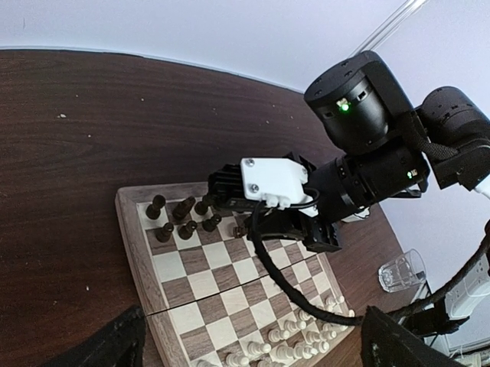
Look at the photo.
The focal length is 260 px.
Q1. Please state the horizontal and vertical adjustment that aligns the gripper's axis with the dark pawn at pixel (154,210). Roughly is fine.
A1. The gripper should go 11 centimeters left and 4 centimeters down.

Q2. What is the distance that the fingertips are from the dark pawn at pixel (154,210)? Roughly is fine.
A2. Around 20 centimeters, I'd say.

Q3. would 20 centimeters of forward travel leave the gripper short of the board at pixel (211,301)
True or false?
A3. False.

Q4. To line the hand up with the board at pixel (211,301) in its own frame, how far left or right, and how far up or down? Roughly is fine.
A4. To center the board at pixel (211,301) on the tool axis, the gripper moves 5 centimeters left and 13 centimeters down.

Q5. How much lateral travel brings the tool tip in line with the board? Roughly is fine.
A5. 5 centimeters left to line up with the board.

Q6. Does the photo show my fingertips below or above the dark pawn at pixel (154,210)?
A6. The fingertips appear below the dark pawn at pixel (154,210) in the photo.

